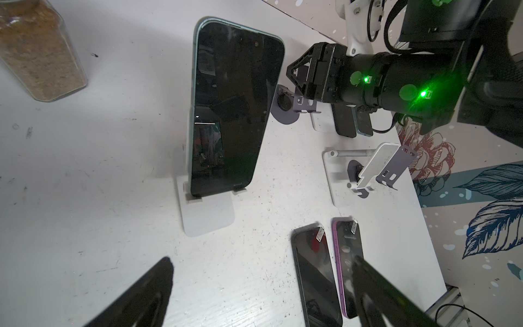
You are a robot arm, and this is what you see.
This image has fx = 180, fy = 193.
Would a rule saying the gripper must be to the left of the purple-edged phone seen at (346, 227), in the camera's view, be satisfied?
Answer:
Yes
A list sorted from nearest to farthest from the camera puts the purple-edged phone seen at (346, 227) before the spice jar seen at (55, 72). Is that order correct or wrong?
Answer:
Wrong
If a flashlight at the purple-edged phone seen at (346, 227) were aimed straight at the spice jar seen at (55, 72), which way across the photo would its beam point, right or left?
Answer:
Left
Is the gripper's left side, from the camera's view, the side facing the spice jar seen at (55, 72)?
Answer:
Yes
